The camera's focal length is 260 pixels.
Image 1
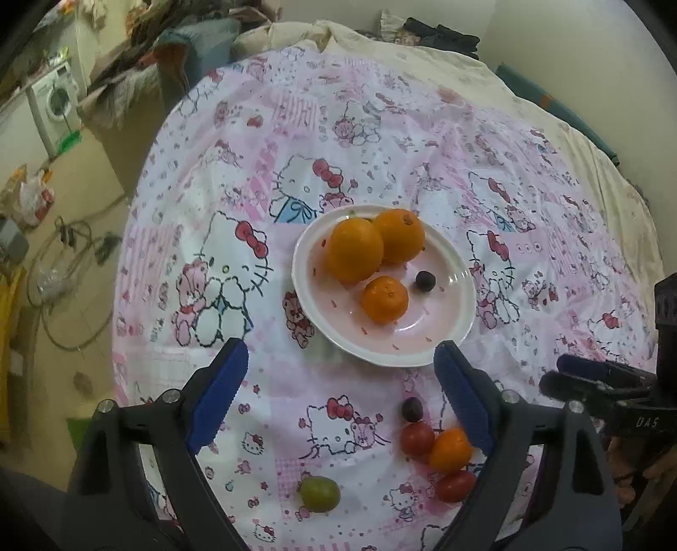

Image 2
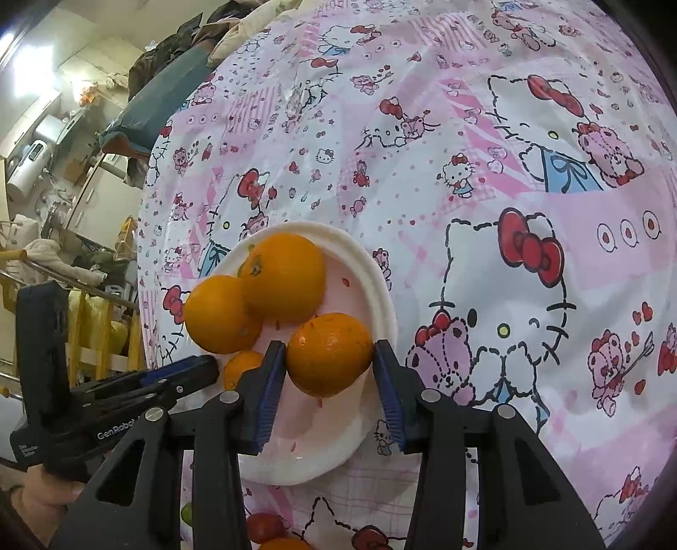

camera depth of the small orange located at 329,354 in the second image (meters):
0.10
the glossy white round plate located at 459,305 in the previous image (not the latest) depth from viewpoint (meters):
0.26
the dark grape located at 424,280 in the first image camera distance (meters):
0.27
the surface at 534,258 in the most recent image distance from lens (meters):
0.11
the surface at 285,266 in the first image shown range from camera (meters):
0.25
